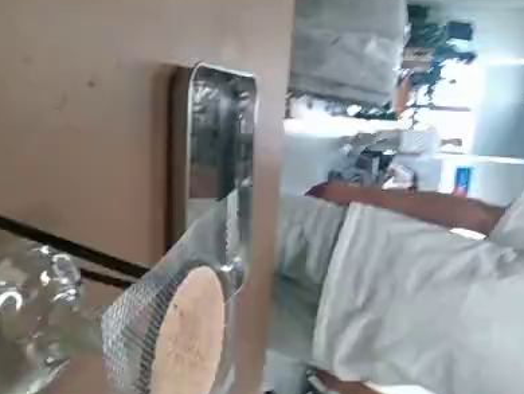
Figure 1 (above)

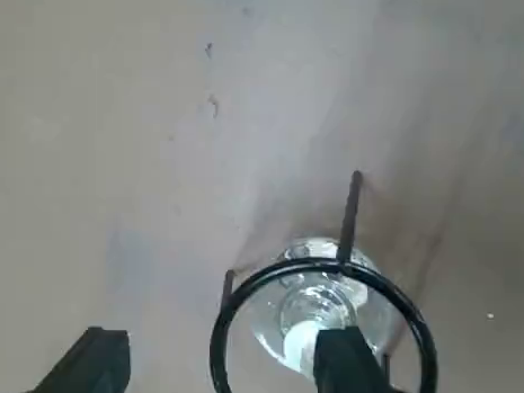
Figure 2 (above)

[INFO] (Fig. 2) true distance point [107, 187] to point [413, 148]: 20.1 centimeters
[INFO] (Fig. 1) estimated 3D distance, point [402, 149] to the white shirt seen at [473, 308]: 547.5 centimeters
